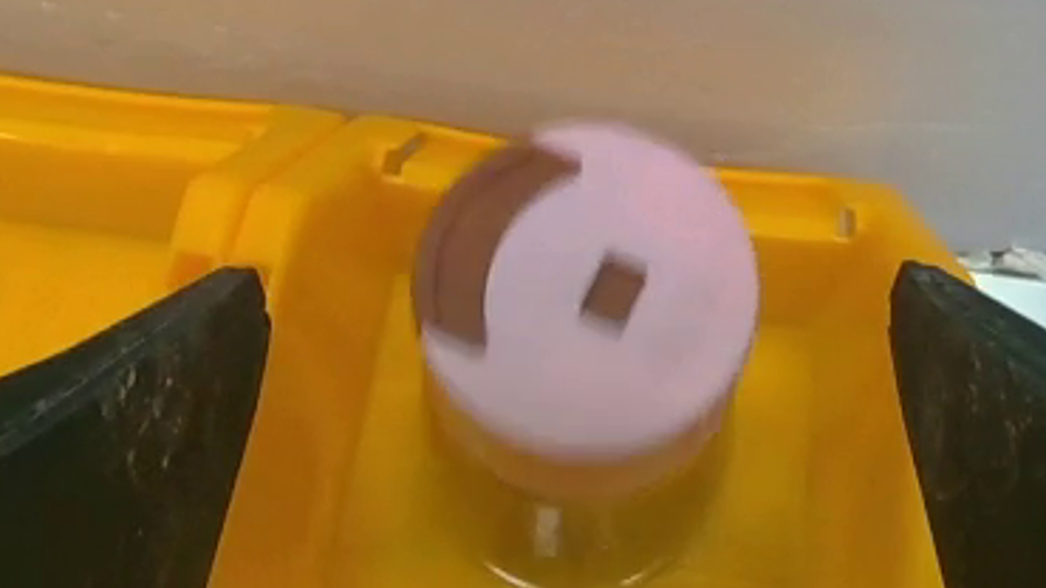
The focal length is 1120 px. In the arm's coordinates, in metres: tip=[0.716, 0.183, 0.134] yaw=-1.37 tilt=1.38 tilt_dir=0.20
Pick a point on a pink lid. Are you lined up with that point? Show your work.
Pink lid: pixel (620, 281)
Going straight down, the gripper lands at: (576, 293)
Gap right in the image ≈ 0.005 m
Gap up in the image ≈ 0.000 m
Image right, in the arm's axes = (cos(yaw), sin(yaw)) = (cos(-1.37), sin(-1.37)) = (0.199, -0.980)
Image up, in the arm's axes = (-sin(yaw), cos(yaw)) = (0.980, 0.199)
Move = gap right * image right + gap up * image up = 0.005 * (0.199, -0.980) + 0.000 * (0.980, 0.199) = (0.001, -0.005) m
Target = tip + move = (0.716, 0.183) + (0.001, -0.005) = (0.717, 0.178) m
Distance to move = sqrt(0.001^2 + (-0.005)^2) = 0.005 m
Lined up (within 0.02 m)? 0.005 < 0.02, so yes
